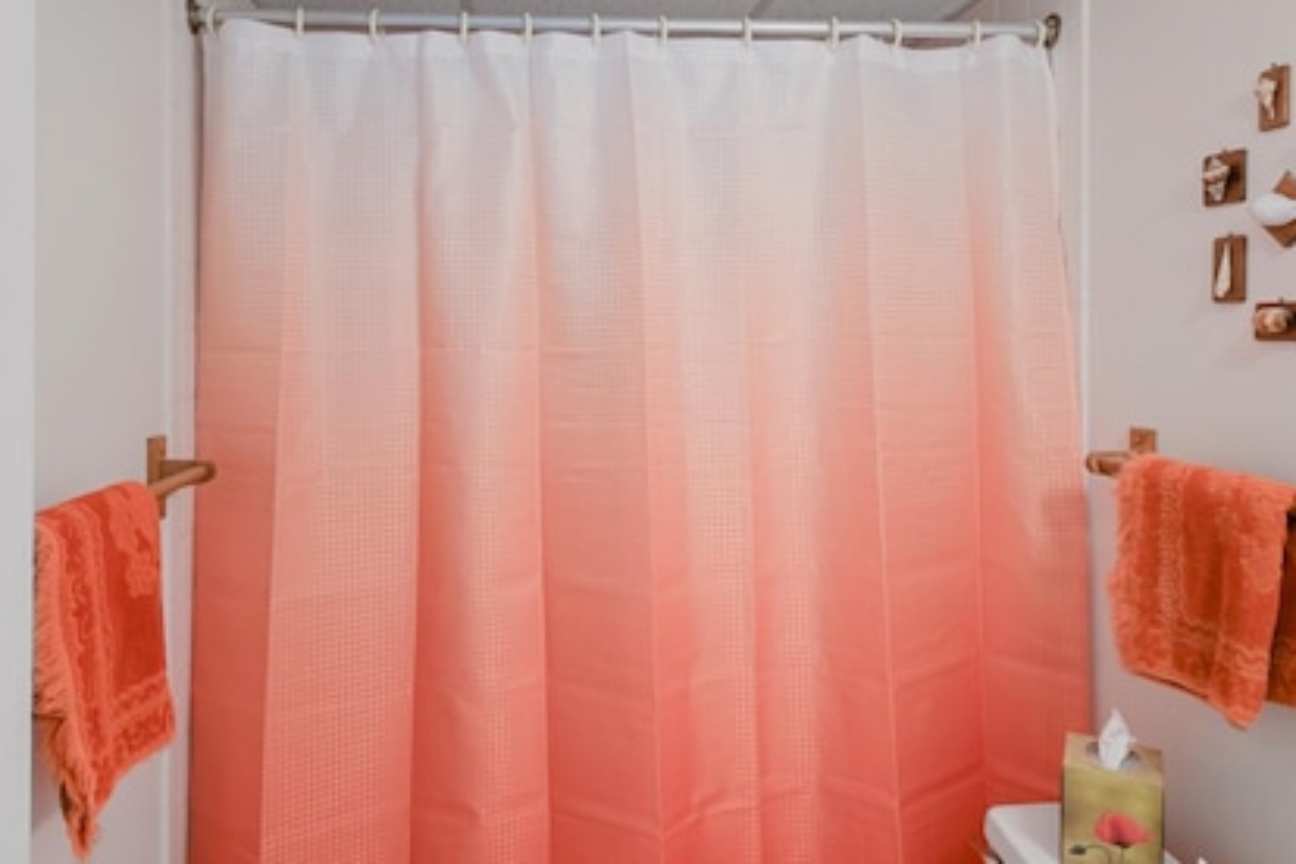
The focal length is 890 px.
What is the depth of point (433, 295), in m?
1.444
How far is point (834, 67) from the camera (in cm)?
153.1
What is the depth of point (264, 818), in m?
1.360
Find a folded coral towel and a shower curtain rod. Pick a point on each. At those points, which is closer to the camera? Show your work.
Folded coral towel: pixel (98, 646), depth: about 100.1 cm
Shower curtain rod: pixel (643, 26), depth: about 148.6 cm
Compare the depths: 100.1 < 148.6
Closer: folded coral towel
